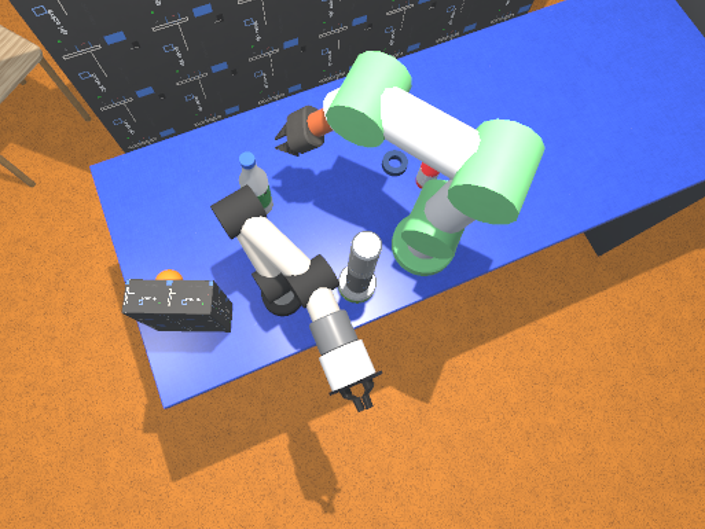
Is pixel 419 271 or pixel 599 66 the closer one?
pixel 419 271

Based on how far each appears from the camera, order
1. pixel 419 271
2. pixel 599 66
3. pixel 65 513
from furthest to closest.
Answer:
pixel 65 513
pixel 599 66
pixel 419 271

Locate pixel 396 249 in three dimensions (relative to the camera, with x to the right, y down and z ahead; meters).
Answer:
(0.098, -0.034, 1.152)

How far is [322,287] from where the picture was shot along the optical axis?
89.9 cm

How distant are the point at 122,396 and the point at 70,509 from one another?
0.411 metres

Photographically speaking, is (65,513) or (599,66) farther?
(65,513)

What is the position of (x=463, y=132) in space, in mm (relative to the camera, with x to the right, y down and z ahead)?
(168, -200, 779)

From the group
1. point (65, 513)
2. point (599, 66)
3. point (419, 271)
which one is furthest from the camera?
point (65, 513)

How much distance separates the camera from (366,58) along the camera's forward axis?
2.782 feet

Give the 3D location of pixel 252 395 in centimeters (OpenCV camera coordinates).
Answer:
(-38.6, 50.2, 199.3)

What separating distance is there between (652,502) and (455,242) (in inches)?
63.74

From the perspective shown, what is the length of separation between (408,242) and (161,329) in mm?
548

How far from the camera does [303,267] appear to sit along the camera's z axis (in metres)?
0.896

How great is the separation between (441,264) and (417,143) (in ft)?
1.321

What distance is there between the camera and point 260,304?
1136 mm

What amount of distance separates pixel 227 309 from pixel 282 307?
11.5 cm

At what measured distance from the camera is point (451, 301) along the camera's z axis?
7.018ft

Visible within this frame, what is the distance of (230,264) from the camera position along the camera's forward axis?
1.157m

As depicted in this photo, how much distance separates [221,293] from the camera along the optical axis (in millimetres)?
1005

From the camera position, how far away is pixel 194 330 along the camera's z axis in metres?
1.094

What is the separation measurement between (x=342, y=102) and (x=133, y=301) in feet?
1.659

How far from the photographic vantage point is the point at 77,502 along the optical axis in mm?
1858

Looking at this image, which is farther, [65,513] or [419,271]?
[65,513]
